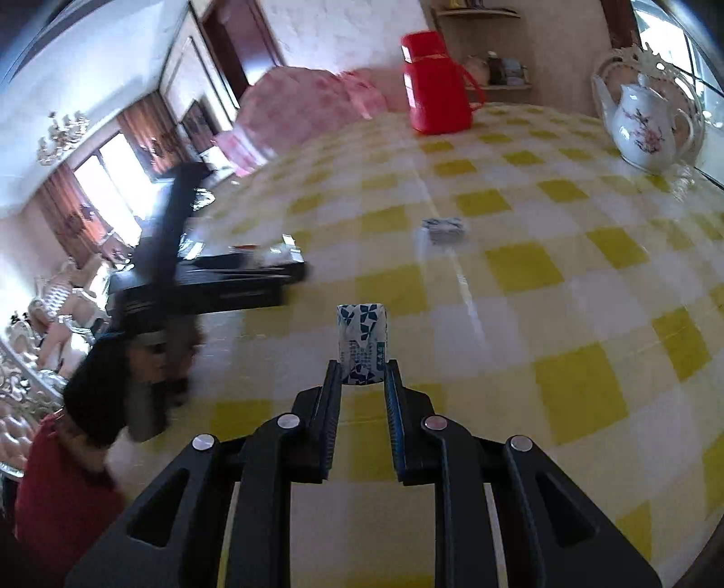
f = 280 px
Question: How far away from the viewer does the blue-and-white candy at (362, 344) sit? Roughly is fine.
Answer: 13cm

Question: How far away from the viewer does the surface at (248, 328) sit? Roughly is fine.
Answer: 24cm

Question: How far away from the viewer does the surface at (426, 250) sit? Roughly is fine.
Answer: 24cm

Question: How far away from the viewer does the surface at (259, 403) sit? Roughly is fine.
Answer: 18cm

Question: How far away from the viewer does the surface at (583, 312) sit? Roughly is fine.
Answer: 15cm

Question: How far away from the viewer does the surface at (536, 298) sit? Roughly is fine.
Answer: 17cm

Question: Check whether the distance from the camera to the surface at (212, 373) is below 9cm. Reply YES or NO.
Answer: NO

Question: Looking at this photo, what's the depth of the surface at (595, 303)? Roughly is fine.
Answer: 15cm

